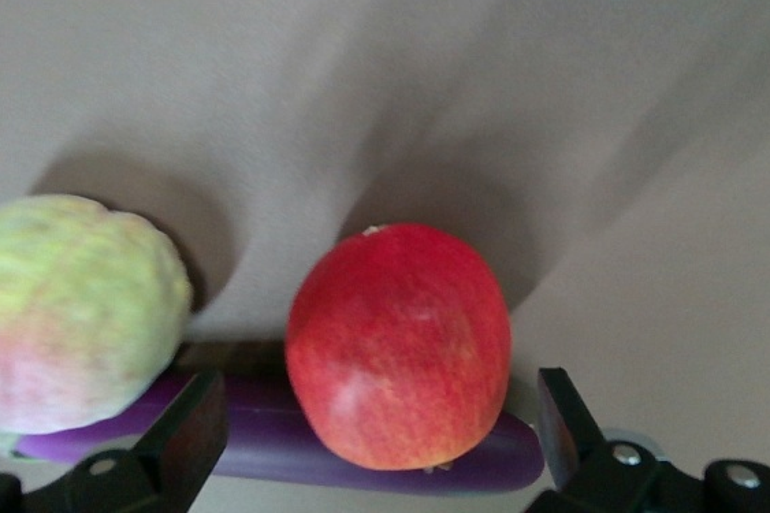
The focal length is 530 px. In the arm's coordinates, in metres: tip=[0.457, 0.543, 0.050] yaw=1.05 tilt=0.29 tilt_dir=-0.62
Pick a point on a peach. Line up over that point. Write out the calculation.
Peach: at (73, 308)
Spot straight below the gripper: (382, 379)
Gap right in the picture ≈ -0.088 m
Gap up in the picture ≈ 0.029 m
Picture right, in the arm's axes = (cos(yaw), sin(yaw)) = (cos(1.05), sin(1.05)) = (0.498, 0.867)
Picture up, in the arm's axes = (-sin(yaw), cos(yaw)) = (-0.867, 0.498)
Move = gap right × picture right + gap up × picture up = -0.088 × (0.498, 0.867) + 0.029 × (-0.867, 0.498) = (-0.069, -0.062) m
Target = tip + move = (0.457, 0.543) + (-0.069, -0.062) = (0.388, 0.481) m
Distance to move = √((-0.069)² + (-0.062)²) = 0.093 m
Lined up before the move (within 0.02 m)? 0.093 ≥ 0.02, so no
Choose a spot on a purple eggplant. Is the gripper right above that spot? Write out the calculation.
Purple eggplant: at (237, 452)
Spot straight below the gripper: (382, 379)
Gap right in the picture ≈ -0.057 m
Gap up in the picture ≈ -0.048 m
Picture right, in the arm's axes = (cos(yaw), sin(yaw)) = (cos(1.05), sin(1.05)) = (0.498, 0.867)
Picture up, in the arm's axes = (-sin(yaw), cos(yaw)) = (-0.867, 0.498)
Move = gap right × picture right + gap up × picture up = -0.057 × (0.498, 0.867) + (-0.048) × (-0.867, 0.498) = (0.013, -0.073) m
Target = tip + move = (0.457, 0.543) + (0.013, -0.073) = (0.470, 0.470) m
Distance to move = √(0.013² + (-0.073)²) = 0.074 m
Lined up (within 0.02 m)? 0.074 ≥ 0.02, so no
